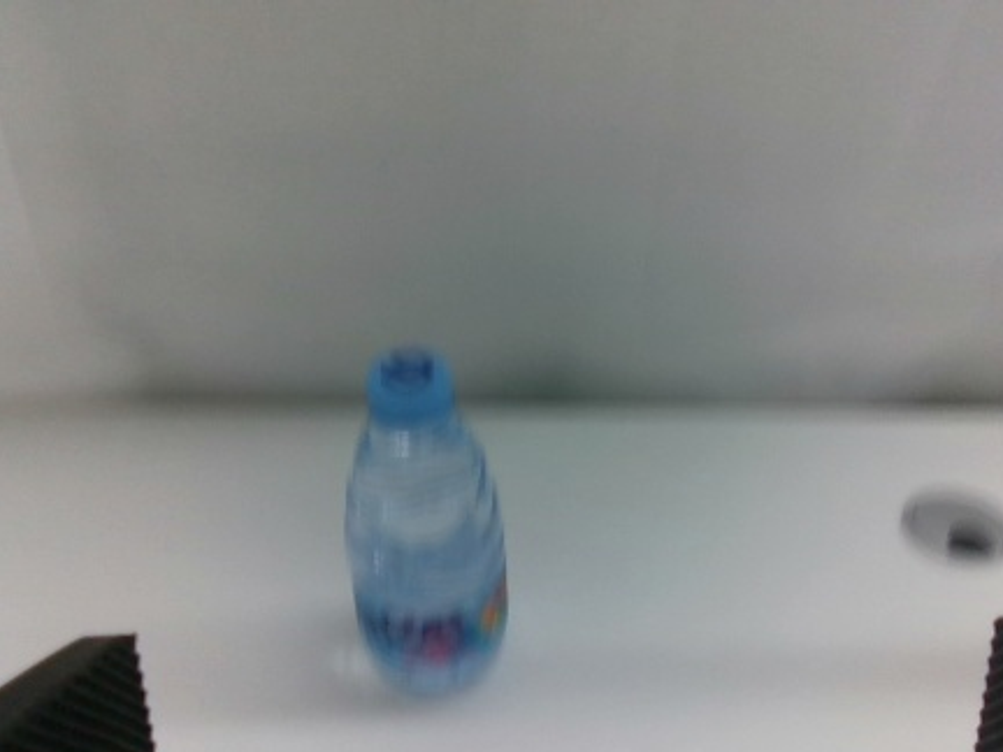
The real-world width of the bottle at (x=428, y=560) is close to 5.9 cm.
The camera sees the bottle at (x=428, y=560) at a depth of 39.6 cm.
